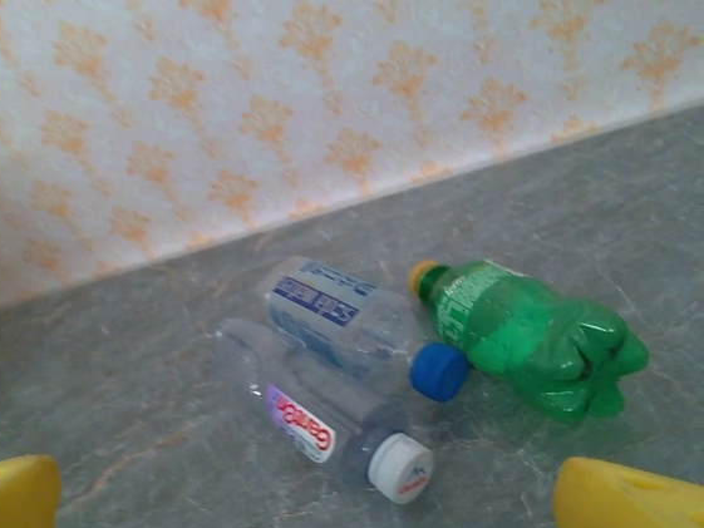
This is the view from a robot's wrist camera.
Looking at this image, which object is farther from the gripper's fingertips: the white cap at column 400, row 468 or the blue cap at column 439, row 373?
The blue cap.

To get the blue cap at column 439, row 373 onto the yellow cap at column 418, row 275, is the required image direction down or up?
Up.

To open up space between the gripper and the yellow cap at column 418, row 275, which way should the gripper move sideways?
Left.

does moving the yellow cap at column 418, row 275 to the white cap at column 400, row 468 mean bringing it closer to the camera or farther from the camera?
Closer.

